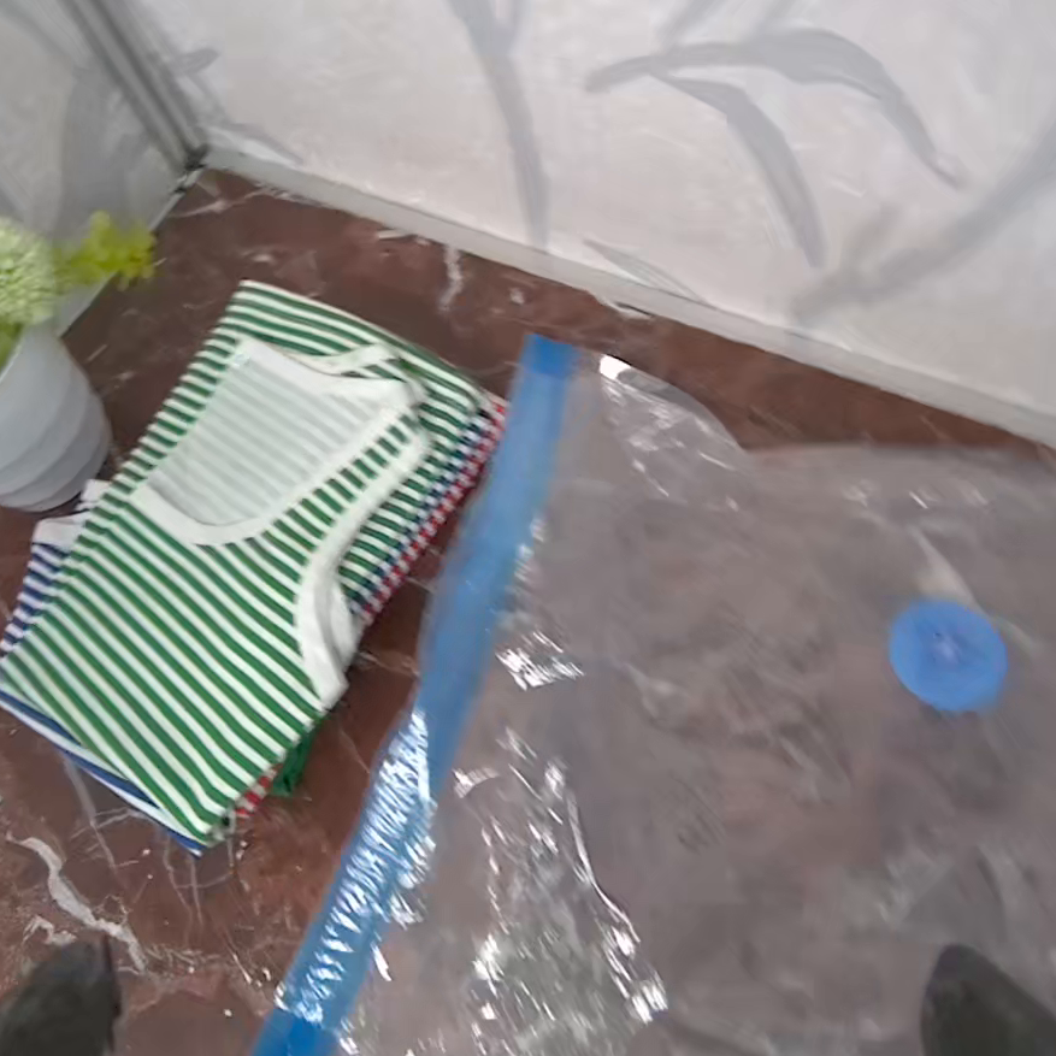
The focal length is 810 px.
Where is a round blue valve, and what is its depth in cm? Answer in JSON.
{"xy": [947, 650], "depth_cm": 41.3}
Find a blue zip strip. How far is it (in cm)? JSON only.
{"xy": [320, 986], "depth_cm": 41.4}
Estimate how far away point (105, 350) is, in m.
0.66
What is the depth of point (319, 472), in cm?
48.6
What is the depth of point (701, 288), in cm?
57.0
